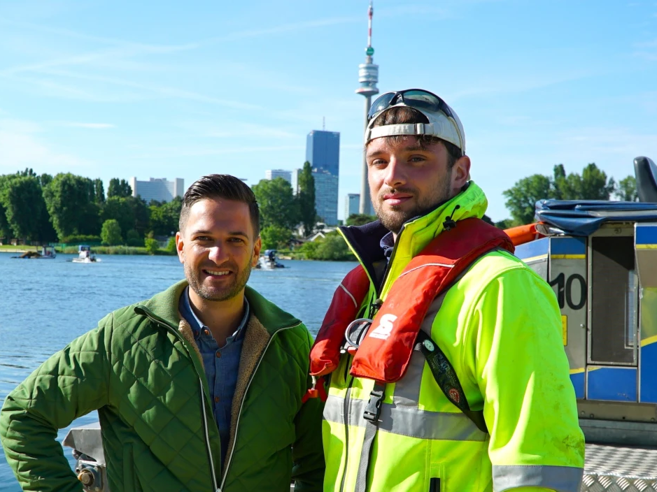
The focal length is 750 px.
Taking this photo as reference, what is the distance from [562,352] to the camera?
87.3 inches

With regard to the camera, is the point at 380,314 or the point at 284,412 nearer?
the point at 380,314

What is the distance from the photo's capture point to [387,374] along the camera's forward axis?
7.90 ft

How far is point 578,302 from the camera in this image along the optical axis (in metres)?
7.73

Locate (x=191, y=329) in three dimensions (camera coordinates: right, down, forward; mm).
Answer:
(-568, 346, 3078)

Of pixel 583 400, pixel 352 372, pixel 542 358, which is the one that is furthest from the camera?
pixel 583 400

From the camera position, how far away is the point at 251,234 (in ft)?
10.6

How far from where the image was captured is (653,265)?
705 cm

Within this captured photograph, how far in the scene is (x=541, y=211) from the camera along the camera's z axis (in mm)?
7712

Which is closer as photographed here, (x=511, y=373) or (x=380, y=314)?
(x=511, y=373)

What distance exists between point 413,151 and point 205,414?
4.29ft

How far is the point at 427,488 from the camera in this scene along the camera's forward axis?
2330 millimetres

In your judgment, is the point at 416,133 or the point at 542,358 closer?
the point at 542,358

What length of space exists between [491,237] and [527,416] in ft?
2.12

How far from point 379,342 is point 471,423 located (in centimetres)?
38

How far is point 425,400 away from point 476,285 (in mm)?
405

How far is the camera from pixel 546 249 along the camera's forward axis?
25.6 ft

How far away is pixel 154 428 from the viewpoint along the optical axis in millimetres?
2928

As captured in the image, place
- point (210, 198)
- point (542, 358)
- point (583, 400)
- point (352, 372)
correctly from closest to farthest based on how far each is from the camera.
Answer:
point (542, 358)
point (352, 372)
point (210, 198)
point (583, 400)

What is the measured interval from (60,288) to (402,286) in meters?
50.1

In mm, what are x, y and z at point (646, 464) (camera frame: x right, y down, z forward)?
(2672, 1837, 6355)

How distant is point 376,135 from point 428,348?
838 mm

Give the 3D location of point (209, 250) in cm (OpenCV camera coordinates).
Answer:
(-49, 2, 305)
